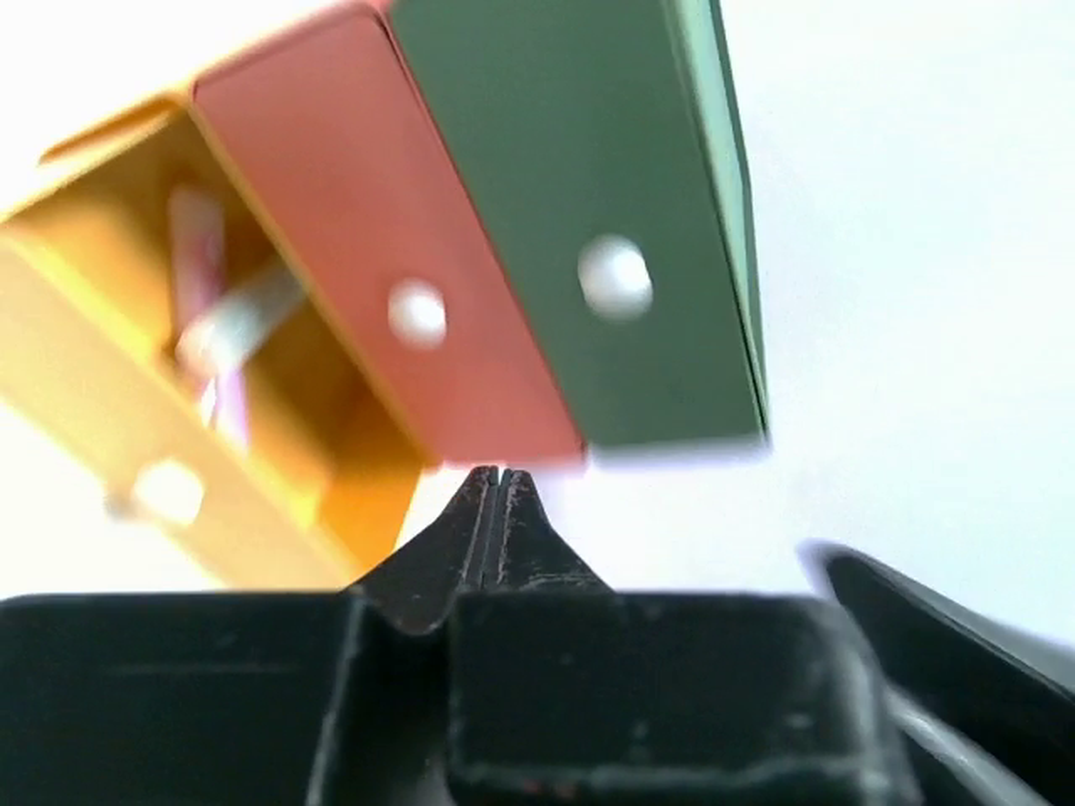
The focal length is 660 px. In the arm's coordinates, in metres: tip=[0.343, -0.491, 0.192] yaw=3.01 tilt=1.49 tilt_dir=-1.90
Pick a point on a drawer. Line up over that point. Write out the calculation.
Drawer: pixel (314, 113)
Spot straight below the gripper: (9, 552)
Error right in the picture ≈ -0.027 m (as if seen from straight overhead; perspective puts the point's pixel right of the landing spot)
Error up in the picture ≈ 0.118 m
Picture right, in the arm's axes = (cos(yaw), sin(yaw)) = (cos(3.01), sin(3.01)) = (-0.991, 0.131)
Picture up, in the arm's axes = (-sin(yaw), cos(yaw)) = (-0.131, -0.991)
Move = error right × picture right + error up × picture up = -0.027 × (-0.991, 0.131) + 0.118 × (-0.131, -0.991) = (0.011, -0.120) m
Goal = tip + move = (0.343, -0.491) + (0.011, -0.120) = (0.354, -0.611) m
Distance to move = √(0.011² + (-0.120)²) = 0.121 m
Lined up before the move (within 0.02 m)? 0.121 ≥ 0.02, so no
